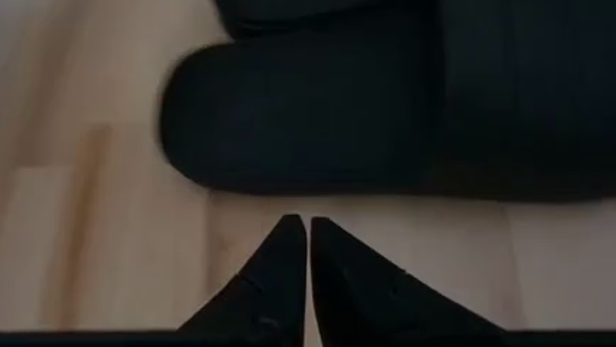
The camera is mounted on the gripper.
- If you read the photo like a line of English text, does the black slide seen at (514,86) come after or before the middle?
- after
- A list of the two items meant to run from left to right was accidentally written right to left. Which item heads that mistaken list, the textured footbed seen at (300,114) or the black slide?
- the black slide
